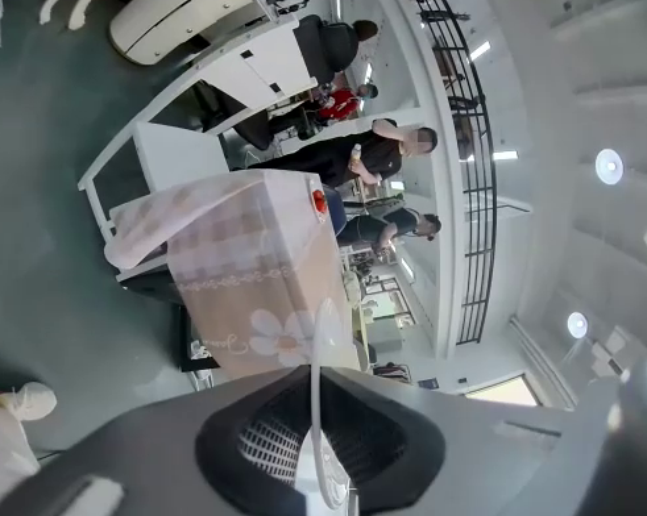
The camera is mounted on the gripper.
* **foreground pick, the plate at column 316, row 371 vs the spot at column 294, row 288:** plate at column 316, row 371
* **the spot at column 384, row 338 range from camera (mm):** 4671
* **the spot at column 228, row 295 depth estimate (mm):** 331
